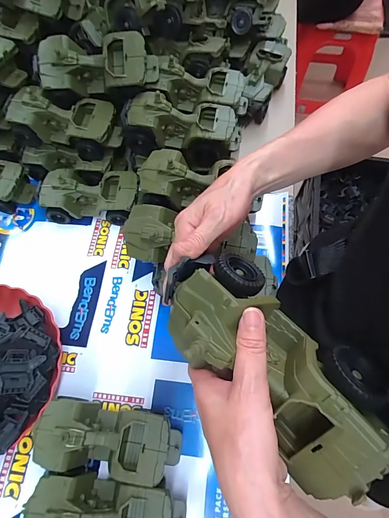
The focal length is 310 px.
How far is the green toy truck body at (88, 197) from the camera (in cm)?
55.3
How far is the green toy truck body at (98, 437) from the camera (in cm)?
41.3
